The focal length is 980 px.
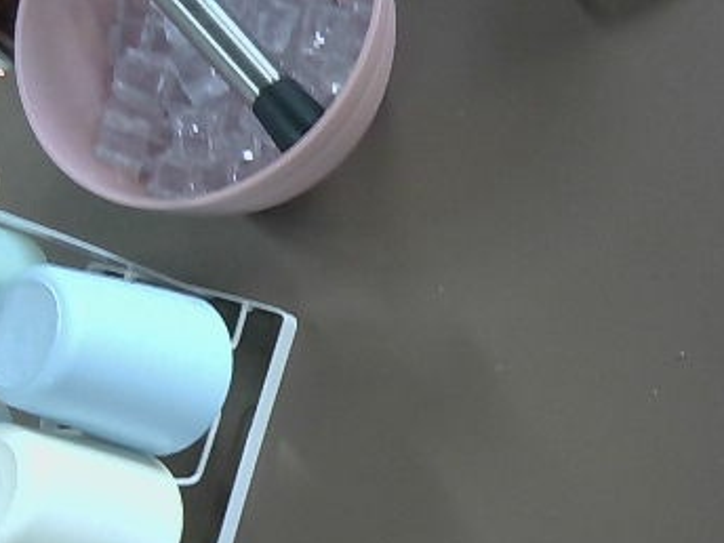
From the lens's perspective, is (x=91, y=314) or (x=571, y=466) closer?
(x=91, y=314)

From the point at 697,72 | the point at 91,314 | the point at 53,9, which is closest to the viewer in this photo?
the point at 91,314

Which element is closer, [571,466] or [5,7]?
[571,466]

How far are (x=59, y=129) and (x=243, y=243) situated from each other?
109 millimetres

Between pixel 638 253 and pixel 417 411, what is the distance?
0.136m

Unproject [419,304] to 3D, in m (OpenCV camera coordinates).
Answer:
(0.030, 0.017, 0.509)

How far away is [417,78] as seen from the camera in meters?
0.540

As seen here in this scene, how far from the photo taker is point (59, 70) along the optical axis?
0.521 metres

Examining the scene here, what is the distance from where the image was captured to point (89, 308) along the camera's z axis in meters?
0.404

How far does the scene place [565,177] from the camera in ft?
1.629

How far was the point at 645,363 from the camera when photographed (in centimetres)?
45.9

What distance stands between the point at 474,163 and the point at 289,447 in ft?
0.585

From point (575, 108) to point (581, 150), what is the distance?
23 millimetres

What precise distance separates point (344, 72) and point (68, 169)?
13.9 centimetres

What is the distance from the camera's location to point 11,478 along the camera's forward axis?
0.386m

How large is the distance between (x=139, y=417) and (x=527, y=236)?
0.683 ft

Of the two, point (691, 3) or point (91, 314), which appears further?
point (691, 3)

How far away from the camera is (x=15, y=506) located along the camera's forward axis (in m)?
0.382

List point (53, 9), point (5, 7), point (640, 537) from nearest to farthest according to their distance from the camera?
point (640, 537)
point (53, 9)
point (5, 7)

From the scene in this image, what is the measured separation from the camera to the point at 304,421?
0.517m

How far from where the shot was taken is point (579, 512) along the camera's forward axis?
45.3 cm

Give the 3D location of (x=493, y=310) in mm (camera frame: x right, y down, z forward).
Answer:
(67, 20, 493)

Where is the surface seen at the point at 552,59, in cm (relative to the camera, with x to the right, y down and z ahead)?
(10.0, -11.1, 51.4)
